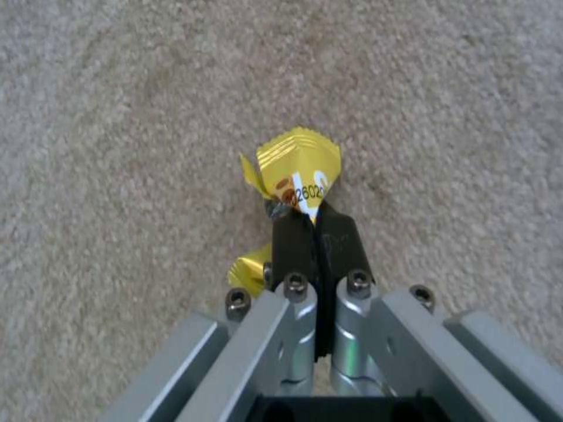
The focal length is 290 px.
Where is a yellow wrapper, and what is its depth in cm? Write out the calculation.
Pixel: (299, 160)
Opposite edges: (258, 148), (330, 186)
Apparent size = √((330 - 258)² + (186 - 148)²) = 81 px
Real size ≈ 3.3 cm
Depth = focal length · real size / apparent size = 290 · 3.3 / 81 = 11.8 cm
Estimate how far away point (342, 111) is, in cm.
12.2
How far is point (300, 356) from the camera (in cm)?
9.0
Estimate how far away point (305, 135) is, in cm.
11.8
